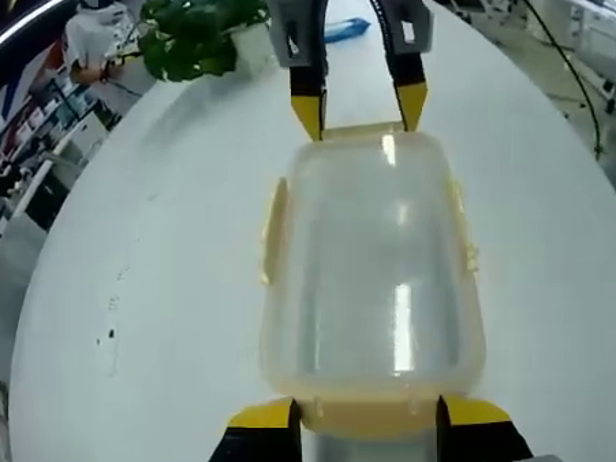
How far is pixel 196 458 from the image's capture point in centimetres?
17.1

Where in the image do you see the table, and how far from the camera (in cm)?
(124, 291), 30.6 cm

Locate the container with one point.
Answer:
(370, 264)

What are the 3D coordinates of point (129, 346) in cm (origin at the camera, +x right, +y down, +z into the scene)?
(-20.5, 11.5, 25.7)

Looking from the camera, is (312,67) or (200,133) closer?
(312,67)

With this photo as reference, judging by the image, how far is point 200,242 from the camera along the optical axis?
0.302 meters

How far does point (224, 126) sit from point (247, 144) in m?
0.100

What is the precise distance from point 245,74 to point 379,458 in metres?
0.668

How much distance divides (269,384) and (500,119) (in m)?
0.377

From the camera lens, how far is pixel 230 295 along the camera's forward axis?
24.9 cm

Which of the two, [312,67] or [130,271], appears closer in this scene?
[312,67]

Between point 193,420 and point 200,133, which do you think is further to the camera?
point 200,133

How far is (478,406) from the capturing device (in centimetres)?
7.5

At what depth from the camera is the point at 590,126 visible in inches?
47.18

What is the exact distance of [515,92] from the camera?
31.2 cm

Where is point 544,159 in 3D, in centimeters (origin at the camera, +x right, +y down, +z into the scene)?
(24.8, -8.8, 23.0)

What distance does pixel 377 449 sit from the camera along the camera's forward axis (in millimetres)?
143

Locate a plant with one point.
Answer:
[200, 25]

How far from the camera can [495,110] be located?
29.6cm

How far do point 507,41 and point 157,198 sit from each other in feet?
11.813
